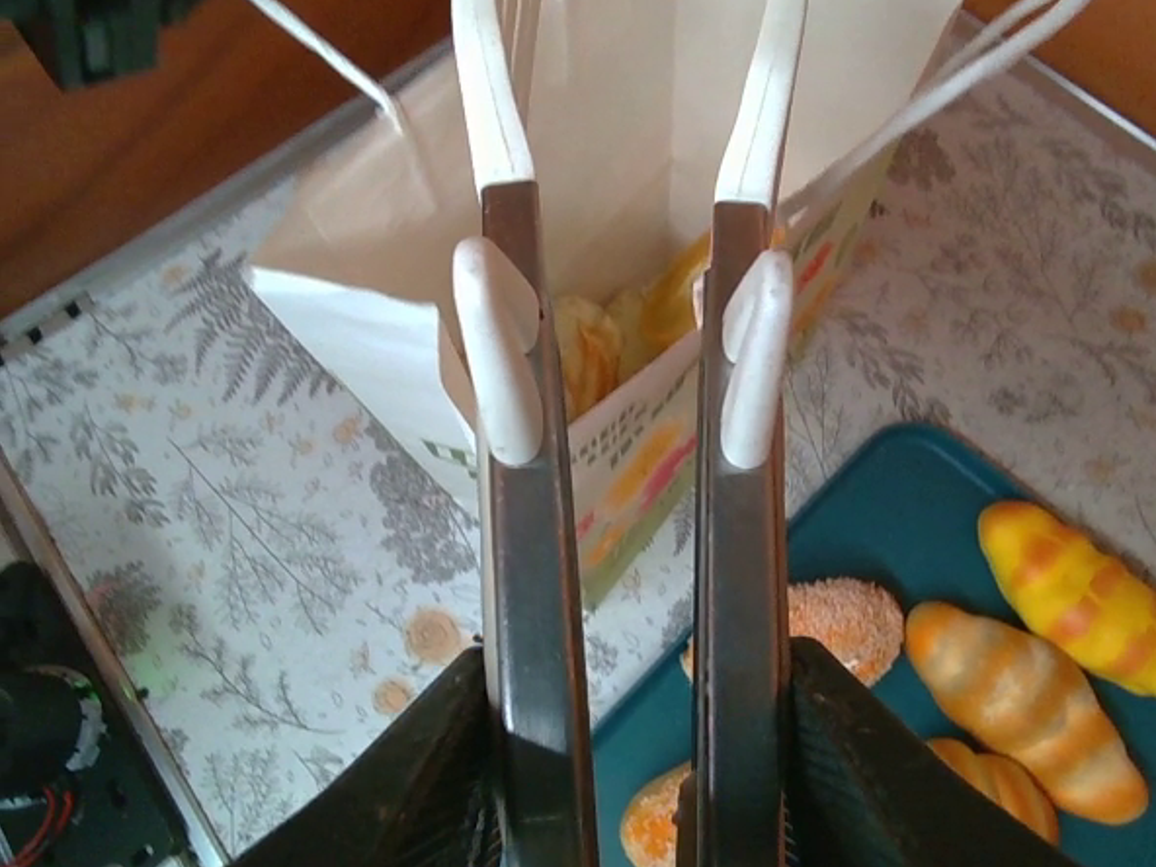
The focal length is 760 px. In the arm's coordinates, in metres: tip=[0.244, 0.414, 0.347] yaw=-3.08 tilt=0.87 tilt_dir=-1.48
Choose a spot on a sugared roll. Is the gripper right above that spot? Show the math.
Sugared roll: at (854, 621)
Going straight down, the gripper lands at: (658, 729)
Error right in the picture ≈ 0.097 m
Error up in the picture ≈ 0.046 m
Picture right, in the arm's axes = (cos(yaw), sin(yaw)) = (cos(-3.08), sin(-3.08)) = (-0.998, -0.062)
Picture up, in the arm's axes = (-sin(yaw), cos(yaw)) = (0.062, -0.998)
Move = error right · picture right + error up · picture up = 0.097 · (-0.998, -0.062) + 0.046 · (0.062, -0.998) = (-0.094, -0.052) m
New position = tip + move = (0.244, 0.414) + (-0.094, -0.052) = (0.150, 0.362) m
Distance to move = √((-0.094)² + (-0.052)²) = 0.107 m
Lined up (within 0.02 m)? 0.107 ≥ 0.02, so no
